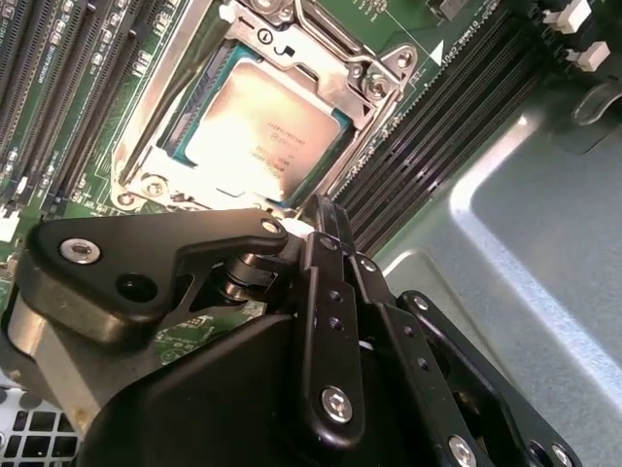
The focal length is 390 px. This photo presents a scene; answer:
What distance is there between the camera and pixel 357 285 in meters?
0.111

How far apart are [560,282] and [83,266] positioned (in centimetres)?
14.5

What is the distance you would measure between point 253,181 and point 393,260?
87 millimetres

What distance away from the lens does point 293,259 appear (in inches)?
4.40

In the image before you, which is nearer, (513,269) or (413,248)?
(513,269)

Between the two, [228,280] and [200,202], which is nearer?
[228,280]

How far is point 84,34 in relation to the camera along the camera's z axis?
0.101 meters

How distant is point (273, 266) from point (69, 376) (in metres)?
0.055

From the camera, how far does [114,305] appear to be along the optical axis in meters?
0.062

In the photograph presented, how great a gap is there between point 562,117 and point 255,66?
0.124 meters

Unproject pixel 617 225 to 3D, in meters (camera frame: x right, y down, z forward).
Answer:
(0.103, -0.003, 0.127)

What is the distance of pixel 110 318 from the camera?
0.061 m

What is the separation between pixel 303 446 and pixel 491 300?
0.377 ft

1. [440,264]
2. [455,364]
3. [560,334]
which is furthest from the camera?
[440,264]

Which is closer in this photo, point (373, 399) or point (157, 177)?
point (373, 399)

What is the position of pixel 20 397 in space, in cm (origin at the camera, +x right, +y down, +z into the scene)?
(-15.7, 8.9, 20.7)

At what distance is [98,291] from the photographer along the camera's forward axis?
62 mm

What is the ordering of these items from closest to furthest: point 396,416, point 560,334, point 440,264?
point 396,416 < point 560,334 < point 440,264

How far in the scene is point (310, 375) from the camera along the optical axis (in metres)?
0.066

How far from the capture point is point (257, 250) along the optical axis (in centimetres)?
10.2

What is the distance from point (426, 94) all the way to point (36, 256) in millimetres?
131

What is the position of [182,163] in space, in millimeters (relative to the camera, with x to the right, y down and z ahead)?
(-42, -23, 127)

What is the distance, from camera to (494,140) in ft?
0.547
